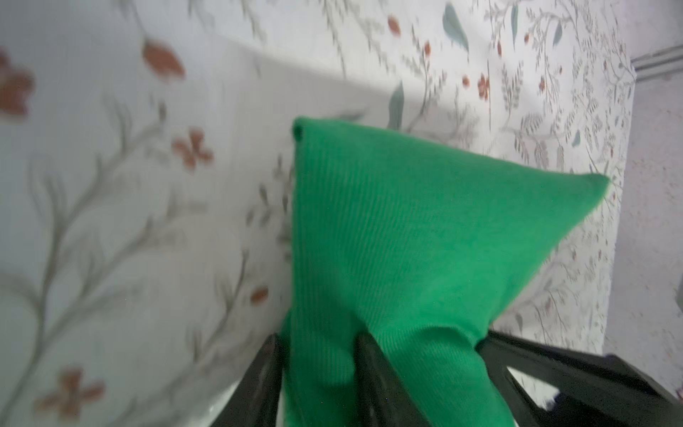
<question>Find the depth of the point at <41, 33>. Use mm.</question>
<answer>About 62 mm</answer>
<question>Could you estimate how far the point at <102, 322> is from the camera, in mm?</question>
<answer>About 72 mm</answer>
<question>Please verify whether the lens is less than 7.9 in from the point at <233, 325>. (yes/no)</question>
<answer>Yes</answer>
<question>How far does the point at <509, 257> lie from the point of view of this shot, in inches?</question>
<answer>About 4.7 in</answer>
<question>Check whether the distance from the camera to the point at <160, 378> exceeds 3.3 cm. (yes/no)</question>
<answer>Yes</answer>
